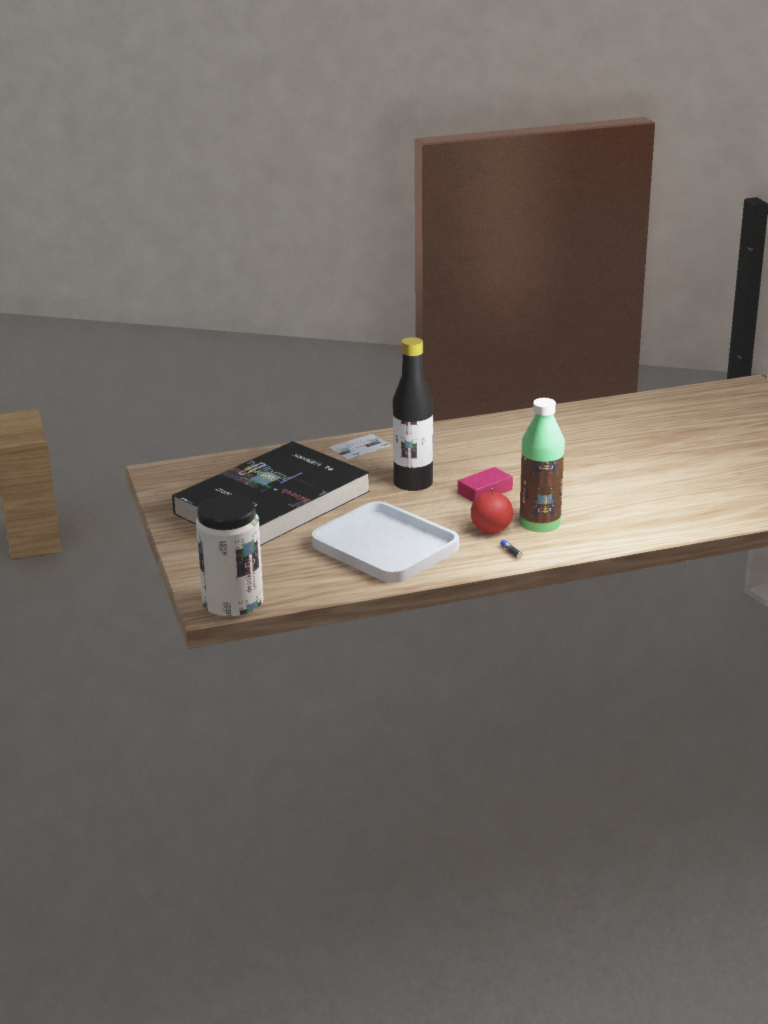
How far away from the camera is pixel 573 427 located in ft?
8.292

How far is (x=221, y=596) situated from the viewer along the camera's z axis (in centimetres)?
199.9

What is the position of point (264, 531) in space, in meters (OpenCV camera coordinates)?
(-0.170, 0.028, 2.188)

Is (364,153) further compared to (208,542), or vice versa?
(364,153)

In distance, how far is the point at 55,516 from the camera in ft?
12.100

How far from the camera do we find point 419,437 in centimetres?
229.3

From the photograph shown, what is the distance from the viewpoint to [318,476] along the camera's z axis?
2.310 metres

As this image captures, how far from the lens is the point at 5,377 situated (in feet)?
15.468

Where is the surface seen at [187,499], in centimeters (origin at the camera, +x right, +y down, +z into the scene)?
(-28.7, -1.8, 225.0)

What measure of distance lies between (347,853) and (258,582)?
90.3cm

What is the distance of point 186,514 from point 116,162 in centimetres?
287.5

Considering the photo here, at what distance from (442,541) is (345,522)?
0.148m

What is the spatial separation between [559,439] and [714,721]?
114.2cm

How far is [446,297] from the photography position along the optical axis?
3949mm

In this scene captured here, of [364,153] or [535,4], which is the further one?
[364,153]

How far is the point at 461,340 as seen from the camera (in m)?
4.018

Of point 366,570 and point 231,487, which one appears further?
point 231,487
